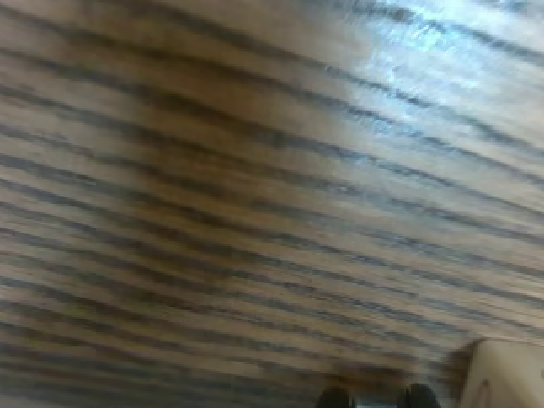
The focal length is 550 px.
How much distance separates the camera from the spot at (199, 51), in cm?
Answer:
Roughly 8.7 cm from the viewpoint.
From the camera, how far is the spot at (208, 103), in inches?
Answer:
I'd say 3.5 in.
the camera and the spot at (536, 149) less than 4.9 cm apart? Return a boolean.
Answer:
false
